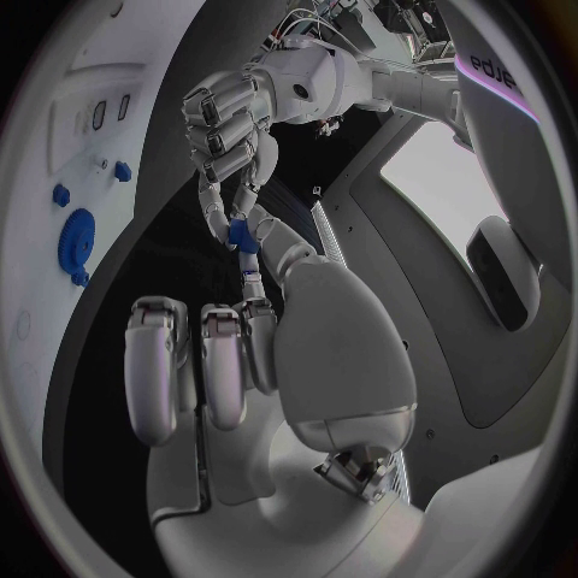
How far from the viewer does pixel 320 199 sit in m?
2.76

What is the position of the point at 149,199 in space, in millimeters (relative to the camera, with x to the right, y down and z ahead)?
(-303, -161, 265)

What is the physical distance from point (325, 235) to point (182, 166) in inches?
87.85

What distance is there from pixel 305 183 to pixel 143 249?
2.64 meters

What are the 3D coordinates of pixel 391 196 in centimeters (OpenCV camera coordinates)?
(126.2, -86.4, 154.1)

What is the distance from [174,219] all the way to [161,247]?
0.587 feet

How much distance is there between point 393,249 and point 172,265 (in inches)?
71.36

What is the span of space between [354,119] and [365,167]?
2.194 feet

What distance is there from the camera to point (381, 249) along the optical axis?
153.3 cm

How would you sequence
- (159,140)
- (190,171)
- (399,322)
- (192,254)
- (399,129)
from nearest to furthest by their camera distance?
(159,140) → (190,171) → (192,254) → (399,322) → (399,129)

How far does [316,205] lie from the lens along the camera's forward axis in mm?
2806

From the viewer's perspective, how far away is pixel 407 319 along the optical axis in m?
1.15

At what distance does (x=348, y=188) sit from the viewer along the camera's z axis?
220.5 centimetres

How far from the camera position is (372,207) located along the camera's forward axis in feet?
5.75

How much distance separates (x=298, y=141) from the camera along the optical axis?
2076mm

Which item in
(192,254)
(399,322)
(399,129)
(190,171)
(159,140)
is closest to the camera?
(159,140)

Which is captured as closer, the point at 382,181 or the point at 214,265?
the point at 214,265

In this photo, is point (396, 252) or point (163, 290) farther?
point (396, 252)

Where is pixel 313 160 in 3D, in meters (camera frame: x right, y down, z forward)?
(0.476, -1.681, 2.317)

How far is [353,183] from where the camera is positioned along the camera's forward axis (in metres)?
2.14

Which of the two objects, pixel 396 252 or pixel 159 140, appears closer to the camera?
pixel 159 140

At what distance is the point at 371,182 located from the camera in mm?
1851

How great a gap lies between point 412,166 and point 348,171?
111.6 cm
